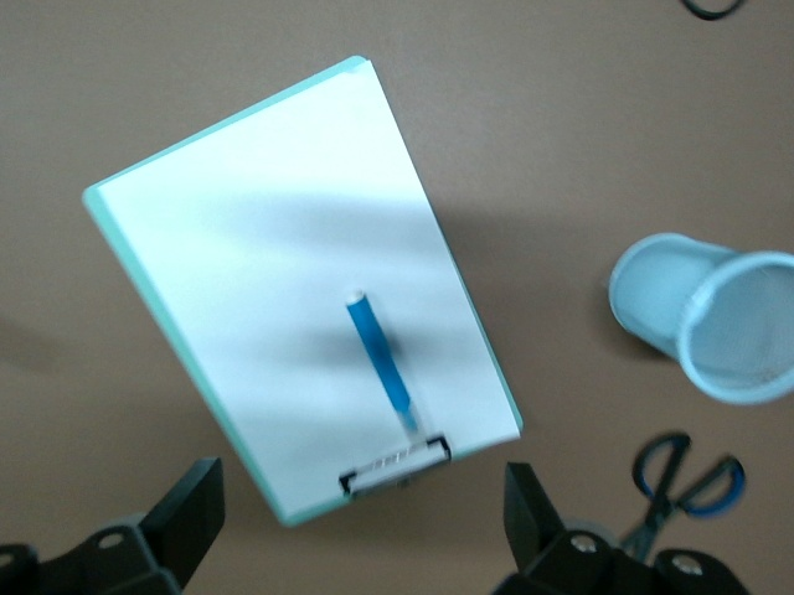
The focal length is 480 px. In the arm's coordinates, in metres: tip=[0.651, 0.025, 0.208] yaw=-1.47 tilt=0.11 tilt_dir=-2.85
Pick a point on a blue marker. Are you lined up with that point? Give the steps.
Blue marker: at (360, 309)
Where the gripper would land: (376, 319)
Error right in the image ≈ -0.012 m
Error up in the image ≈ 0.009 m
Image right, in the arm's axes = (cos(yaw), sin(yaw)) = (cos(-1.47), sin(-1.47)) = (0.101, -0.995)
Image up, in the arm's axes = (-sin(yaw), cos(yaw)) = (0.995, 0.101)
Move = error right * image right + error up * image up = -0.012 * (0.101, -0.995) + 0.009 * (0.995, 0.101) = (0.008, 0.013) m
Goal = tip + move = (0.651, 0.025) + (0.008, 0.013) = (0.659, 0.038) m
Distance to move = sqrt(0.008^2 + 0.013^2) = 0.015 m
Lined up (within 0.02 m)? 0.015 < 0.02, so yes
